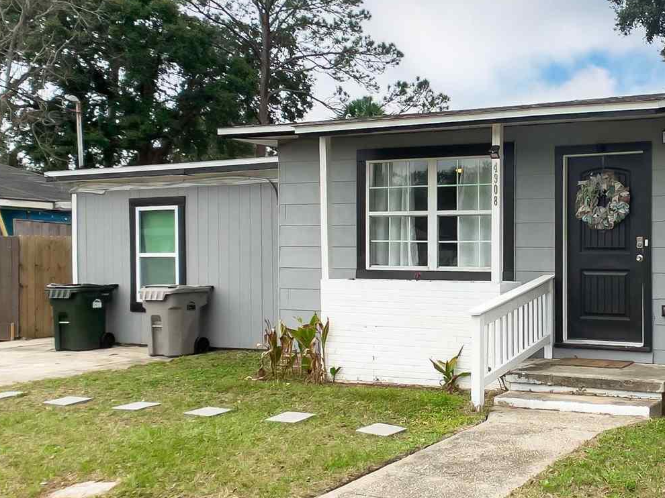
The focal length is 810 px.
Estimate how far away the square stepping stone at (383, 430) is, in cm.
615.6
